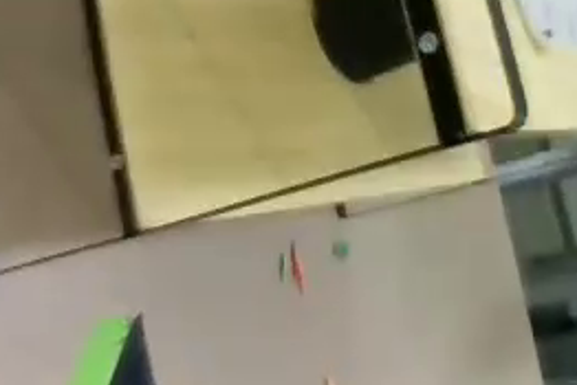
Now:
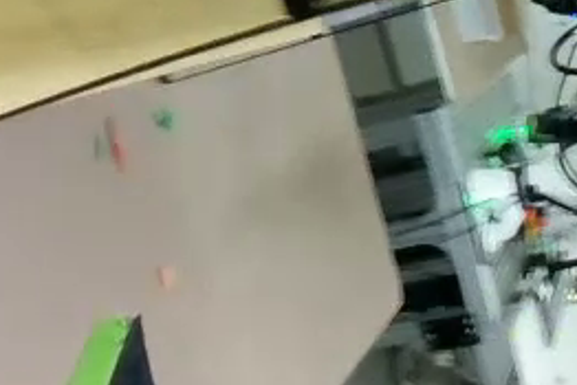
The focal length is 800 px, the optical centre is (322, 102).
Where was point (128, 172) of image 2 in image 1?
[305, 294]
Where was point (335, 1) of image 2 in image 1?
[475, 133]
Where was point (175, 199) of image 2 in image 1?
[345, 322]
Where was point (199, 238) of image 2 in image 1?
[363, 360]
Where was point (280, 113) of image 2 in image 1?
[448, 256]
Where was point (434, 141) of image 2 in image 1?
out of view
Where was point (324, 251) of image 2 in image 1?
out of view
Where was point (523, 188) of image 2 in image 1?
out of view
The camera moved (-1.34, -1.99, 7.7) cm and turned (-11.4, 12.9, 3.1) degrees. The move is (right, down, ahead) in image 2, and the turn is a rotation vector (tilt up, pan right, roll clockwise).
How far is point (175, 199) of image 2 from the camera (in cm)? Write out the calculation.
Same point in image 1: (345, 322)
Lens distortion: too large to triangulate
Depth by eye ≈ 68.1 cm
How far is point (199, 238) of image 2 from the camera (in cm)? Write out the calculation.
Same point in image 1: (363, 360)
Lens distortion: too large to triangulate
Depth by eye ≈ 70.2 cm
